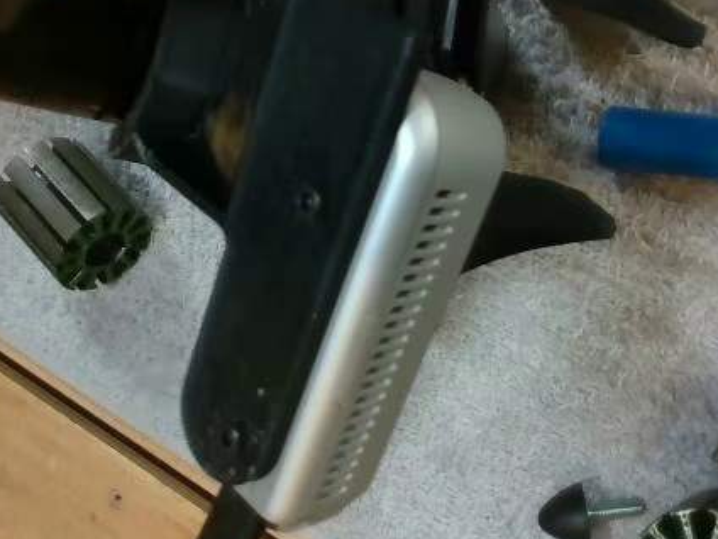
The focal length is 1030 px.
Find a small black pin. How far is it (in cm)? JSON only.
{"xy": [573, 514], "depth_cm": 31.0}
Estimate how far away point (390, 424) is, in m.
0.189
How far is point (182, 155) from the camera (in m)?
0.190
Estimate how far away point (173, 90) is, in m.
0.186
